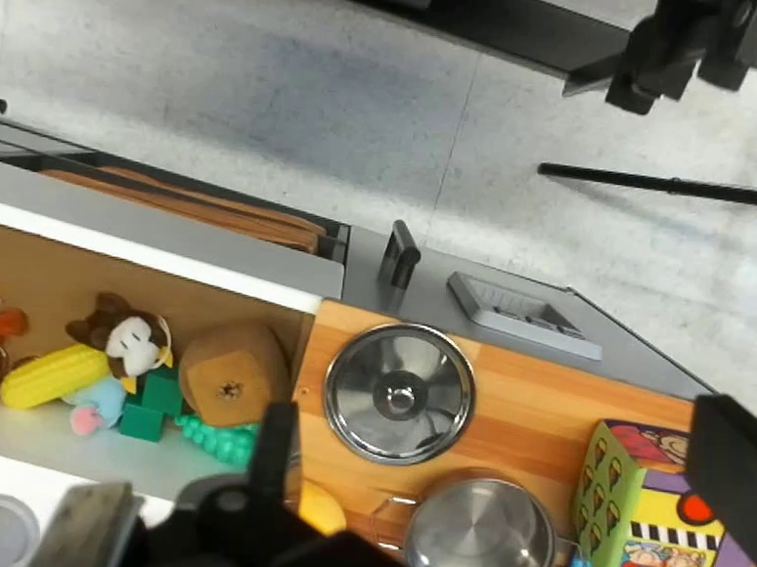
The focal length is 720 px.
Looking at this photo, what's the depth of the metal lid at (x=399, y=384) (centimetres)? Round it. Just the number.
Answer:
46
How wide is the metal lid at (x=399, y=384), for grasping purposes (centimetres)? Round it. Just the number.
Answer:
10
